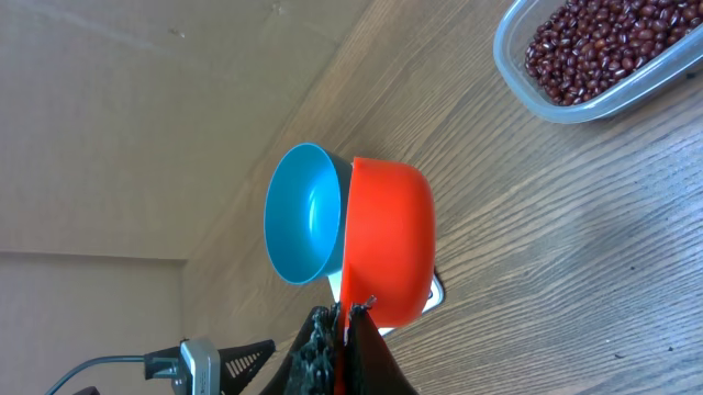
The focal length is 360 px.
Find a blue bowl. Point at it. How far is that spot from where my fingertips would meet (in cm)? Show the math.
Where the fingertips would meet: pixel (348, 326), depth ≈ 9.5 cm
Blue bowl: pixel (309, 187), depth ≈ 48.9 cm
Ahead = object depth - fingertip depth = 48.9 - 9.5 = 39.4 cm
Right of the fingertips ≈ -5.4 cm
Down from the fingertips ≈ -4.7 cm
Straight-line distance = √(ahead² + right² + down²) = √(39.4² + (-5.4)² + (-4.7)²) = 40.0 cm
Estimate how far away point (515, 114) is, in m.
0.340
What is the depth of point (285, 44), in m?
0.558
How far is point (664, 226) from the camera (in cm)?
24.8
